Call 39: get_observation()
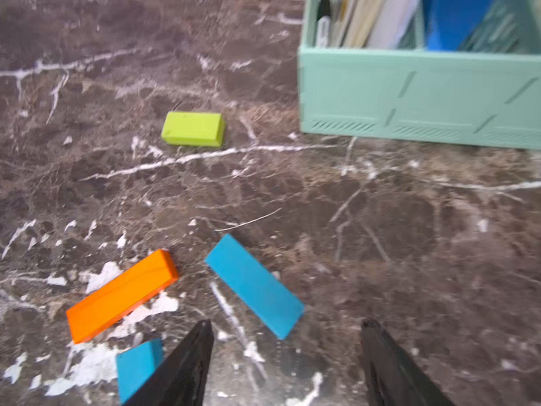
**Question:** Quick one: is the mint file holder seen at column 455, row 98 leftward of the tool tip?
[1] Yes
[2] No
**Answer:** 2

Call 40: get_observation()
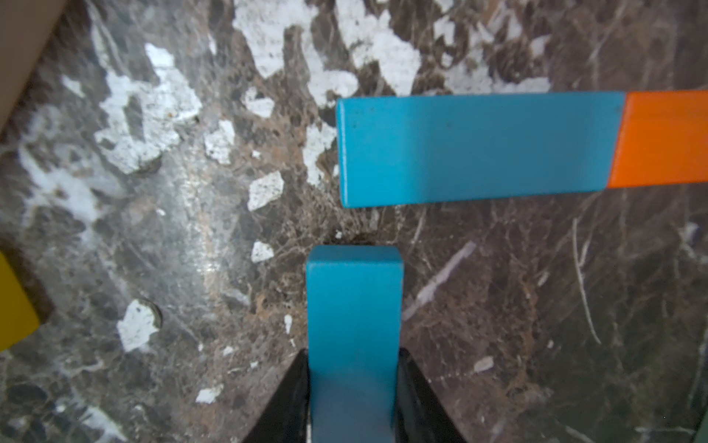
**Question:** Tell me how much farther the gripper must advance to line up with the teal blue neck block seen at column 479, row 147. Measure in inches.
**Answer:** 0.6 inches.

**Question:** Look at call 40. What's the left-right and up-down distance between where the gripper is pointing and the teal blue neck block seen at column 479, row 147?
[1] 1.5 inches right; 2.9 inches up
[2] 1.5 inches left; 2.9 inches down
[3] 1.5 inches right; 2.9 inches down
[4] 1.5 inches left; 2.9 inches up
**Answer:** 1

